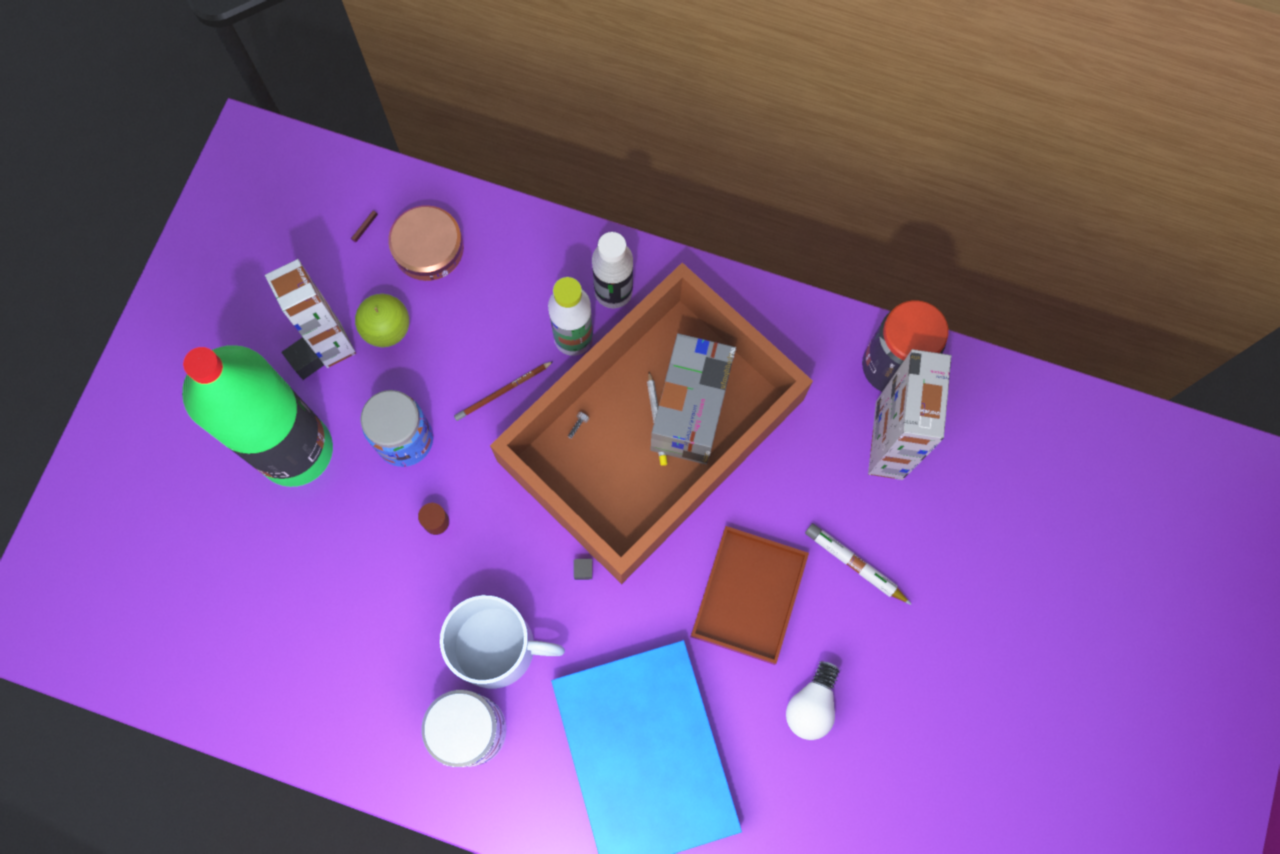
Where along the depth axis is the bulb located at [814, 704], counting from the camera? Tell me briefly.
I'd estimate 1.25 m.
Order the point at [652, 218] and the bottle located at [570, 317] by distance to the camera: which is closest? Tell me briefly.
That's the bottle located at [570, 317].
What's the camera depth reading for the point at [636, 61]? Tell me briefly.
Its depth is about 1.62 m.
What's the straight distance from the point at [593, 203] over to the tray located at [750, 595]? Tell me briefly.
About 0.99 m, straight-line.
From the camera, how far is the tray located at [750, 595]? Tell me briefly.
It's 1.32 m away.
